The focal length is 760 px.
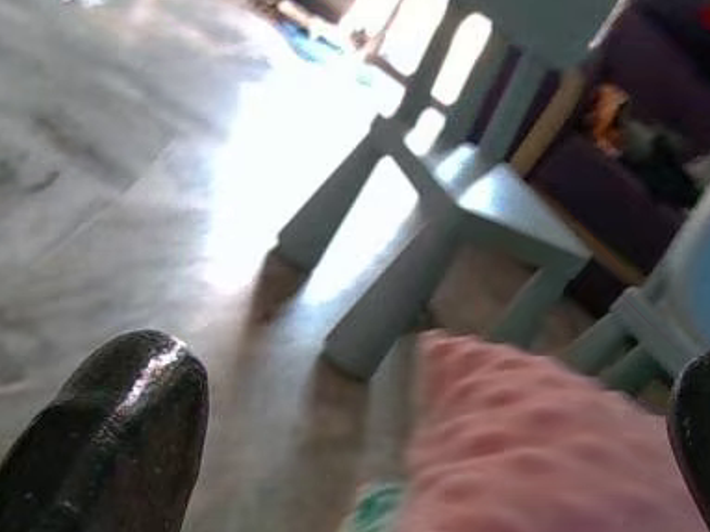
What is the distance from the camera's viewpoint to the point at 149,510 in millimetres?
81

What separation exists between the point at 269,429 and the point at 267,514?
0.123m

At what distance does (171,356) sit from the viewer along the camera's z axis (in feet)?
0.312

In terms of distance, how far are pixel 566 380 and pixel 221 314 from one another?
2.614ft

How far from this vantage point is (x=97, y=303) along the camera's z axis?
0.890m

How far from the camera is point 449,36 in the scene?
3.677 feet

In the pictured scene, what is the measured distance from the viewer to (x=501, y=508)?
6.76 inches

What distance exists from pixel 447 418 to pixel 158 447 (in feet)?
0.556

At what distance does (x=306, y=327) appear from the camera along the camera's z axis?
109.7cm

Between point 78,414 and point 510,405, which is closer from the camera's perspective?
point 78,414

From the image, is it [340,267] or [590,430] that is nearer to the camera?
[590,430]

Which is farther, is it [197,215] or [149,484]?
[197,215]

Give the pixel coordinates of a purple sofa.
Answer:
[666, 121]

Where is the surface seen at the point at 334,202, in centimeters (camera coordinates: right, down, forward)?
(-3.2, -9.7, 119.3)

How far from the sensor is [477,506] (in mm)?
175

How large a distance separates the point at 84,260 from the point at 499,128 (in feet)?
2.236

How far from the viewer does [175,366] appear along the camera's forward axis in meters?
0.094

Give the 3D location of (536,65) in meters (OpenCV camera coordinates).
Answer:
(0.291, -0.319, 1.222)
